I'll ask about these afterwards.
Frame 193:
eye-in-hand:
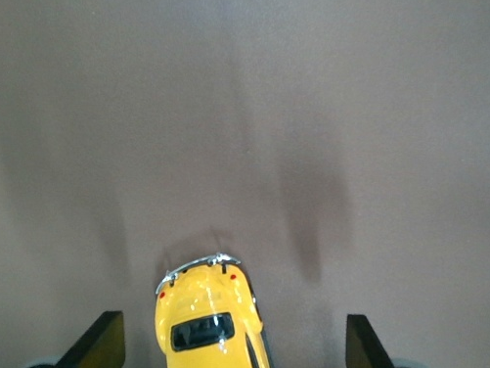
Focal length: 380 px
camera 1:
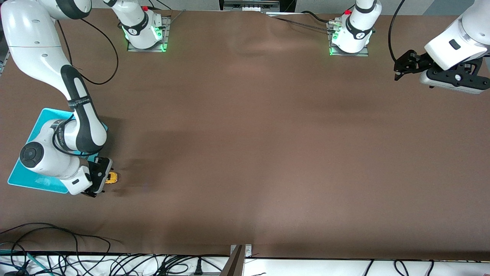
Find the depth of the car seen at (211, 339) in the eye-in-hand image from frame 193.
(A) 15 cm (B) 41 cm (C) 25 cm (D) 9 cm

A

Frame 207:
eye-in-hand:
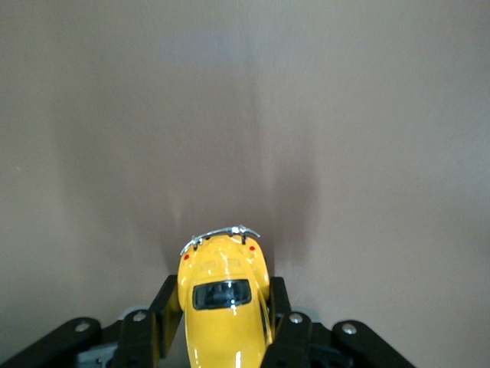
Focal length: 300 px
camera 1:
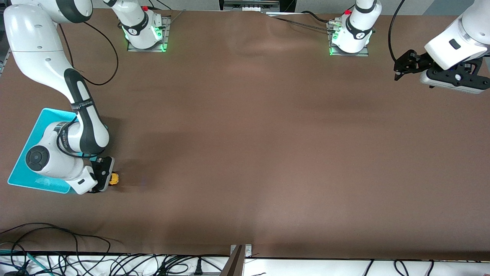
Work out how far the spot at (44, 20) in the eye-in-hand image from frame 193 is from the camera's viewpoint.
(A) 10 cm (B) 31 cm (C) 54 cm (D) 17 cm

D

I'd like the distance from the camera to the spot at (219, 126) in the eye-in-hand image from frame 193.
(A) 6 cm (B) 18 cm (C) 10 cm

B

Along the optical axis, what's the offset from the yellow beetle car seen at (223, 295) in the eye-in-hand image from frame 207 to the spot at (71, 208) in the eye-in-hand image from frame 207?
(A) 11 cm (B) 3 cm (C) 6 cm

B

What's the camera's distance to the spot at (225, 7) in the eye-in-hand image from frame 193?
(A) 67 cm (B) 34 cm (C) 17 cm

C

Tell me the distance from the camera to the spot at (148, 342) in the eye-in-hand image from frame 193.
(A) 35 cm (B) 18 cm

B

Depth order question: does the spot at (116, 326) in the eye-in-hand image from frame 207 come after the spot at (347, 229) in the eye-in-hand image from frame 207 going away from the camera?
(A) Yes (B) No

B

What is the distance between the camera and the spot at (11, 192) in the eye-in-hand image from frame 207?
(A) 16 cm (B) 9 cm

A

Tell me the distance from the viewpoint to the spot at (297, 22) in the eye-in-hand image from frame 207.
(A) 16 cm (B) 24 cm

A

